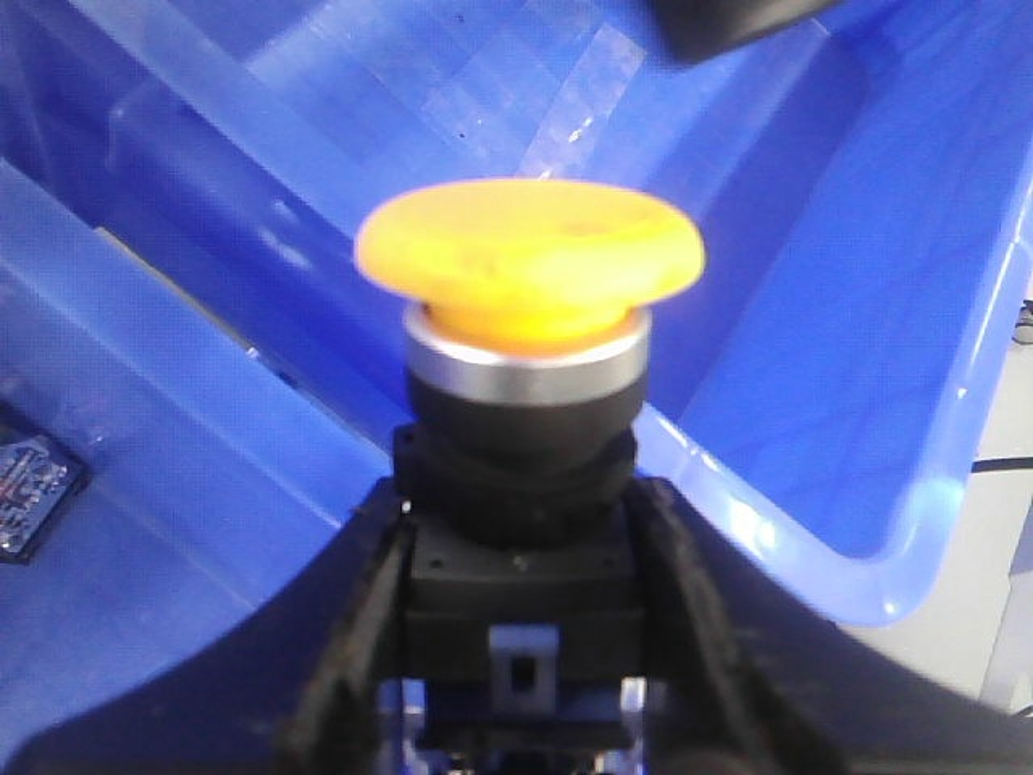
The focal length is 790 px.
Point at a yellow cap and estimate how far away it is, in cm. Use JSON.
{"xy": [522, 267], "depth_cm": 8.5}
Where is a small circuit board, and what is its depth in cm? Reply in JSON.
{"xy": [41, 475], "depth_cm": 23.6}
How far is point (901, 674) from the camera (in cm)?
6.5
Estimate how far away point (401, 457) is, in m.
0.11
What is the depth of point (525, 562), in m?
0.10
